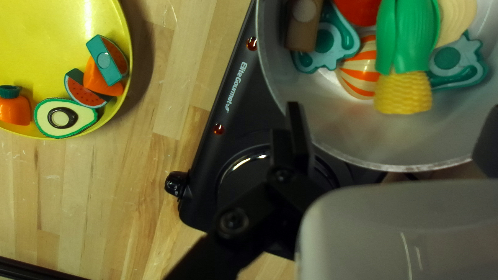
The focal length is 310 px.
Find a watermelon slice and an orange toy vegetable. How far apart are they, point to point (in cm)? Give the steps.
Watermelon slice: at (90, 98), depth ≈ 35.4 cm
Orange toy vegetable: at (11, 105), depth ≈ 35.7 cm
Offset in the image plane ≈ 9.2 cm
Depth offset = 35.7 - 35.4 = 0.3 cm
Distance = √(offset in the image plane² + depth offset²) = √(9.2² + 0.3²) = 9.2 cm
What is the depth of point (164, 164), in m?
0.42
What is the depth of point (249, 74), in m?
0.29
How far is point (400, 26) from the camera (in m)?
0.20
